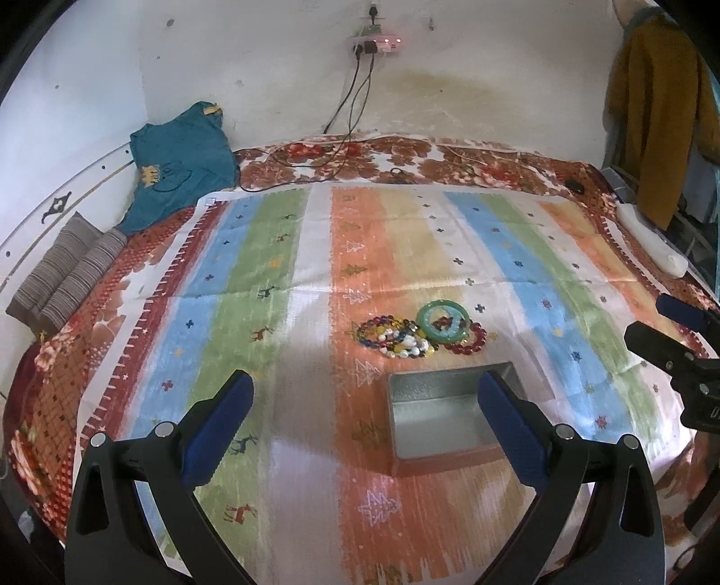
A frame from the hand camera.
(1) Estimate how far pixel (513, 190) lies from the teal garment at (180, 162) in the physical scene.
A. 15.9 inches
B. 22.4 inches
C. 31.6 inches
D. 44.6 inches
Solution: D.
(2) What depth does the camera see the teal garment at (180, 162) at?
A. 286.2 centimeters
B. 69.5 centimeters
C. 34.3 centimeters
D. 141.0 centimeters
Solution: B.
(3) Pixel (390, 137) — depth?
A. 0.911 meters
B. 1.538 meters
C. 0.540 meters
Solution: A.
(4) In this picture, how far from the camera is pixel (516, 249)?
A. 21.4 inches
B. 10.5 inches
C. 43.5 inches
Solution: A.
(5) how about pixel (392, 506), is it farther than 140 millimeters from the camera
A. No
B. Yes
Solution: B.
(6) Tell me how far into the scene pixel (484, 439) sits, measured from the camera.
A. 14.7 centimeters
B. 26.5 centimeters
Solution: B.
